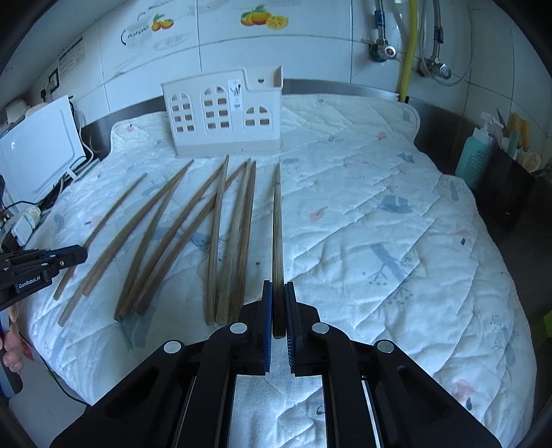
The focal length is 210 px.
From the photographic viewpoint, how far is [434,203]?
0.715ft

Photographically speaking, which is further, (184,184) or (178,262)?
(184,184)

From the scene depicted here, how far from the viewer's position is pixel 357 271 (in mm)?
158

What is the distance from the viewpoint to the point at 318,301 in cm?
14.3

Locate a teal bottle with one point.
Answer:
(474,155)

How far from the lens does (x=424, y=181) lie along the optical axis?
10.15 inches

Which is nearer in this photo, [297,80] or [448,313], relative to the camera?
[448,313]

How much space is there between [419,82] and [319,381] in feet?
1.855

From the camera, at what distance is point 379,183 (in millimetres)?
253

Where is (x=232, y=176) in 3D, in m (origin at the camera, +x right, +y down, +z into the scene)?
(-0.056, -0.075, 0.268)

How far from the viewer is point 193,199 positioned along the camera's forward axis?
0.235m

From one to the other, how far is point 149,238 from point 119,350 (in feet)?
0.387

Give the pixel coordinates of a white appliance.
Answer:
(41, 152)

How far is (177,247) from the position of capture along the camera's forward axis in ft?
0.594

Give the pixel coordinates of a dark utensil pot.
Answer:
[511,186]

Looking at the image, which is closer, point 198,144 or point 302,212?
point 302,212

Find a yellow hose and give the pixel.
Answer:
[409, 48]

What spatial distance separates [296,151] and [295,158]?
2.9cm

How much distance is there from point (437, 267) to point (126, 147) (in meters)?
0.679

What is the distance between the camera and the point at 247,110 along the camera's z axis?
0.275 meters

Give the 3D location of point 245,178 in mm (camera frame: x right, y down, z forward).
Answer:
(-37, -70, 257)
